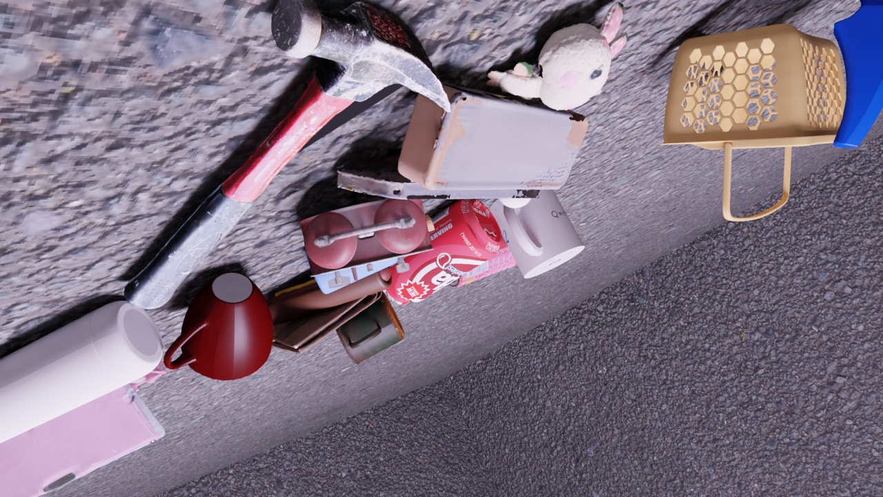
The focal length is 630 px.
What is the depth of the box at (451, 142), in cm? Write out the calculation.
Opposite edges: (337, 172), (570, 172)
Real size ≈ 19.9 cm
Size in pixels = 570 − 337 = 233 px
Depth = focal length × real size / size in pixels = 630 × 19.9 / 233 = 53.8 cm
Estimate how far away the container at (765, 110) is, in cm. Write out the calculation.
Opposite edges: (754, 28), (754, 219)
Real size ≈ 18.2 cm
Size in pixels = 219 − 28 = 191 px
Depth = focal length × real size / size in pixels = 630 × 18.2 / 191 = 60.0 cm
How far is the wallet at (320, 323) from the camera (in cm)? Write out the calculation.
Opposite edges: (274, 329), (381, 296)
Real size ≈ 13.0 cm
Size in pixels = √((381 − 274)² + (329 − 296)²) = 112 px
Depth = focal length × real size / size in pixels = 630 × 13.0 / 112 = 73.1 cm
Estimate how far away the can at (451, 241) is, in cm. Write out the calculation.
Opposite edges: (385, 291), (497, 222)
Real size ≈ 15.1 cm
Size in pixels = √((497 − 385)² + (291 − 222)²) = 132 px
Depth = focal length × real size / size in pixels = 630 × 15.1 / 132 = 72.1 cm
